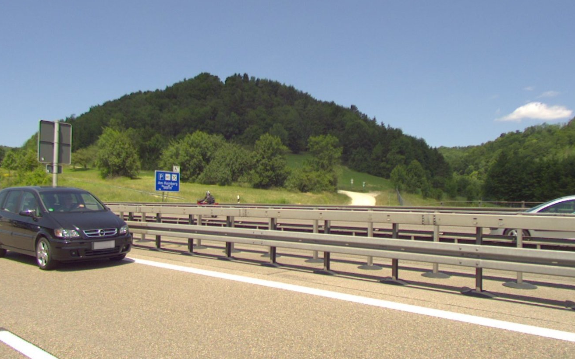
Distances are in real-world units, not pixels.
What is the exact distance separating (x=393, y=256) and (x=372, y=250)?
37cm

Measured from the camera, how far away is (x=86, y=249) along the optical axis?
28.1ft

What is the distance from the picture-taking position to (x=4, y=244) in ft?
30.5

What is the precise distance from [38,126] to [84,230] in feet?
32.0

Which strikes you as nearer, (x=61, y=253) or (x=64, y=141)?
(x=61, y=253)

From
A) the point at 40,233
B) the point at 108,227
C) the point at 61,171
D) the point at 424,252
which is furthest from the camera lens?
the point at 61,171

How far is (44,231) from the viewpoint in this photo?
8.35 metres

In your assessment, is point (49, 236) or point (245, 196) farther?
point (245, 196)

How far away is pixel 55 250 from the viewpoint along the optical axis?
8281 mm

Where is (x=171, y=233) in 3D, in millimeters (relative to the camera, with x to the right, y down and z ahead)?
(-2836, 1271, 10446)

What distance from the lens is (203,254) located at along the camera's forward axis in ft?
36.1

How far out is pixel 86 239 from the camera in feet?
28.4

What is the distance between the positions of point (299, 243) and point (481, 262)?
3162mm

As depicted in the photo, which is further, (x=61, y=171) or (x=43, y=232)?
(x=61, y=171)

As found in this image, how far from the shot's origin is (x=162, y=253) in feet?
36.3

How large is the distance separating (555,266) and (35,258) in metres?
8.81

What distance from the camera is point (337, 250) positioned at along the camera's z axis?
24.8 feet

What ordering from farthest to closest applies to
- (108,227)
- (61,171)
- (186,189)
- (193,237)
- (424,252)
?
(186,189) > (61,171) > (193,237) > (108,227) > (424,252)

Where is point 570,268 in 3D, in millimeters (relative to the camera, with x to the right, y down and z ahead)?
(3427, 1052, 5505)

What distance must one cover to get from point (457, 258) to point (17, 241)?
8.46 m

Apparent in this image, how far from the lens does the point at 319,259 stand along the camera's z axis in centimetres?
991

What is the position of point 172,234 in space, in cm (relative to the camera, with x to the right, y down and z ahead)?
(-277, 128, 1036)

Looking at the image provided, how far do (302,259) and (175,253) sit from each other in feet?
11.0
